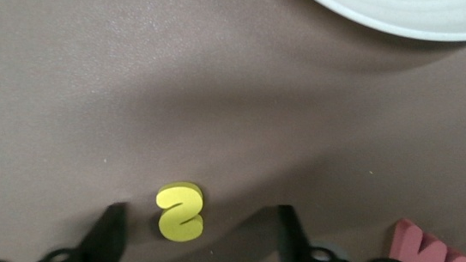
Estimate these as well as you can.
shift to point the gripper at the yellow letter - left by 0.007m and up by 0.018m
